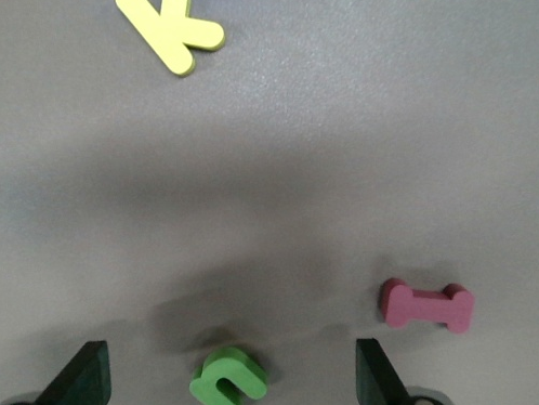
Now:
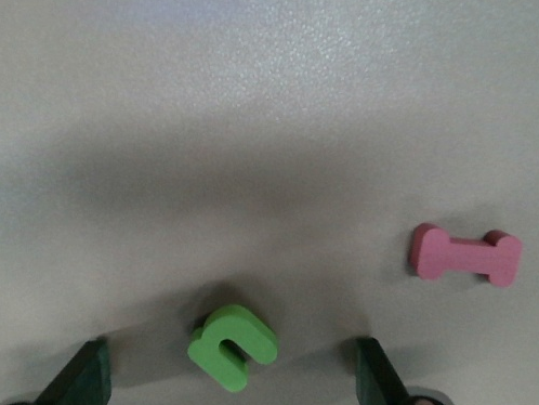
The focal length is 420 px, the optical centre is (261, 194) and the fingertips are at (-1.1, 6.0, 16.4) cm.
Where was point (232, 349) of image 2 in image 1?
[228, 387]
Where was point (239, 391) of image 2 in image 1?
out of view
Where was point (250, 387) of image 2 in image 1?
out of view
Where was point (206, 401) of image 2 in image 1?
out of view
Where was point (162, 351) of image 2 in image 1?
[164, 379]
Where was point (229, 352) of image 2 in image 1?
[225, 390]
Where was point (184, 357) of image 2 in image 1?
[185, 390]
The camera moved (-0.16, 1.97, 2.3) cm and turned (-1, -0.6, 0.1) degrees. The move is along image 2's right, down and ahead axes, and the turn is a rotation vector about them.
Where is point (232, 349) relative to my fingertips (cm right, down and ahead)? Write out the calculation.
In image 1: (228, 387)
Lens distortion: small
Without the rotation = (228, 387) rotated by (1, 0.6, -0.1) degrees = (233, 378)
Disparity in y = 378 - 349 = 29 px
Pixels from centre = 378 - 194 = 184 px
Depth = (focal length × move down - pixels from centre × move ahead) / disparity = (420 × 1.97 - 184 × 2.3) / 29 = (827.4 - 423.2) / 29 = 404.2 / 29 = 13.9 cm
Right of the camera = (x - centre x) × depth / focal length = (232 - 261) × 13.9 / 420 = -1.0 cm
Down from the camera = (y - centre y) × depth / focal length = (349 - 194) × 13.9 / 420 = 5.1 cm
From the fingertips = (right, down, depth) - fingertips = (-1.0, 5.1, 13.9) - (-1.1, 6.0, 16.4) = (0.1, -0.9, -2.5) cm
Between the fingers? maybe
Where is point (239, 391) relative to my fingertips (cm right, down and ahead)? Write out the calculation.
In image 1: out of view, so can't triangulate
Depth ≈ 14.7 cm
Right of the camera = (x - centre x) × depth / focal length = (239 - 261) × 14.7 / 420 = -0.8 cm
Down from the camera = (y - centre y) × depth / focal length = (391 - 194) × 14.7 / 420 = 6.9 cm
From the fingertips = (right, down, depth) - fingertips = (-0.8, 6.9, 14.7) - (-1.1, 6.0, 16.4) = (0.3, 0.9, -1.7) cm
Between the fingers? yes
